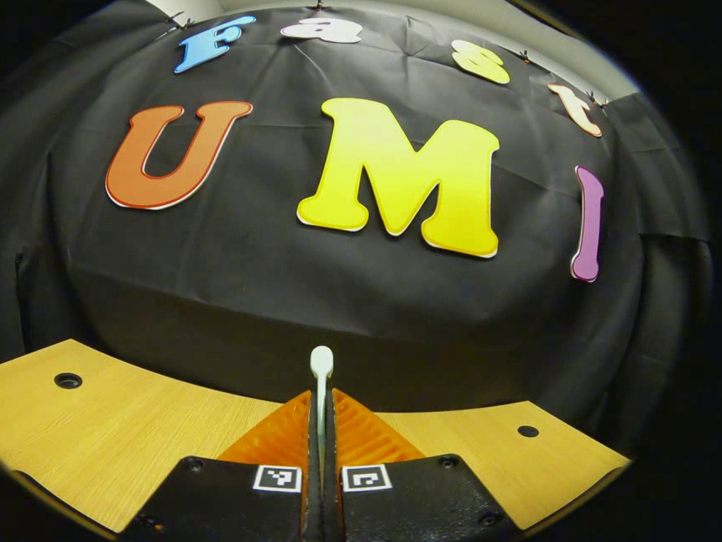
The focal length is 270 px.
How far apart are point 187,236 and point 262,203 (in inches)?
5.09

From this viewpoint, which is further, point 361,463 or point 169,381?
point 169,381

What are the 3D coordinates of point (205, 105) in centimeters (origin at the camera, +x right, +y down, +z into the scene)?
(-30.3, -40.0, 37.7)

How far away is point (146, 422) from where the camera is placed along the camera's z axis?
0.197 meters

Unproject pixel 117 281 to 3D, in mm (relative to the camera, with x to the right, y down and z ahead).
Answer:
(-393, 14, 297)

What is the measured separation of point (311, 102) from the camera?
404 millimetres

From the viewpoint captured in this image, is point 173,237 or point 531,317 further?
point 531,317

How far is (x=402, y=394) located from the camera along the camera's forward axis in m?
0.392

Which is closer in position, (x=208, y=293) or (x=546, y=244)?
(x=208, y=293)

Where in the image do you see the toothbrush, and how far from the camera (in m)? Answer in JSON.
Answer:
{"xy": [321, 370], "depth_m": 0.139}

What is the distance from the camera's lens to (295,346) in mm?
354

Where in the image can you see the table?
(126, 429)

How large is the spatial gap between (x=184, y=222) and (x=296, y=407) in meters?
0.366

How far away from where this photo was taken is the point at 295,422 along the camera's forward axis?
0.328 ft

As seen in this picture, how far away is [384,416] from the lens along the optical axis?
1.244ft

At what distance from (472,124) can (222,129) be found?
0.487 metres

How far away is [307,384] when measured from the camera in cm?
36.3

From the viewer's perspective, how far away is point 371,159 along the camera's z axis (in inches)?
15.66

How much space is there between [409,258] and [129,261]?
447 millimetres
